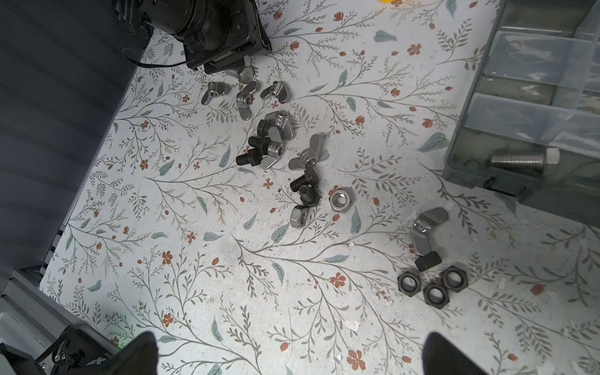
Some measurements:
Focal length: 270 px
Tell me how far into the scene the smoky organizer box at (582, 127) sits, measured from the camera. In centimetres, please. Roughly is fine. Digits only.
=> 23
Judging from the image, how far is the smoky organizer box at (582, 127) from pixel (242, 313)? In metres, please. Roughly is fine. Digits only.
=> 0.37
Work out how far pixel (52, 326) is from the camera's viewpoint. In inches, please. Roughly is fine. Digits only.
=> 16
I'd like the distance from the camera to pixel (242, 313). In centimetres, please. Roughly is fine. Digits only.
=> 32
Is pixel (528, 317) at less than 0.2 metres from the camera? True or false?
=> False.
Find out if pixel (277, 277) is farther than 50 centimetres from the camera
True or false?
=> False.
